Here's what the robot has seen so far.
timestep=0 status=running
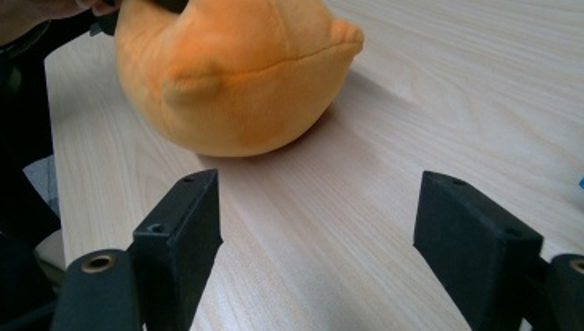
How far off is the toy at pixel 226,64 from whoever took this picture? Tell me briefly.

The toy at pixel 226,64 sits 5.9 inches from the camera.

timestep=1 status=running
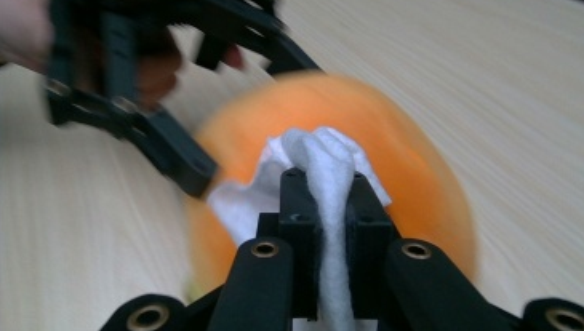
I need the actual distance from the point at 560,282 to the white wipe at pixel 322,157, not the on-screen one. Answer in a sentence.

Measured in 3D, the distance from the point at 560,282 to the white wipe at pixel 322,157 is 6.9 inches.

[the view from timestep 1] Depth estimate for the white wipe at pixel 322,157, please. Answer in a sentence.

Looking through the camera, the white wipe at pixel 322,157 is about 3.7 inches away.

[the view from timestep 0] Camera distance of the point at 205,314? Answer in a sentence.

The camera is separated from the point at 205,314 by 6.4 inches.

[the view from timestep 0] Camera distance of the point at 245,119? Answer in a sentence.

The camera sees the point at 245,119 at a depth of 6.7 inches.

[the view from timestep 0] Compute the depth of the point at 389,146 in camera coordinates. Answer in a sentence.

The point at 389,146 has a depth from the camera of 7.8 inches.

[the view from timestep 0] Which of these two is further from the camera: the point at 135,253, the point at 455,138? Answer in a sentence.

Between the point at 135,253 and the point at 455,138, the greater distance from the camera belongs to the point at 455,138.

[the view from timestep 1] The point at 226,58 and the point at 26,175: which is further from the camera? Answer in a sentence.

From the camera's viewpoint, the farther of the point at 226,58 and the point at 26,175 is the point at 26,175.

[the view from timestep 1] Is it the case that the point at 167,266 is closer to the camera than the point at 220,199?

nope

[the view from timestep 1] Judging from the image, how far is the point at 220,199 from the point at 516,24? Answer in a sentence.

As the crow flies, the point at 220,199 to the point at 516,24 is 15.9 inches.

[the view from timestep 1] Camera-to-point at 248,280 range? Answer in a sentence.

From the lens, the point at 248,280 is about 2.4 inches away.

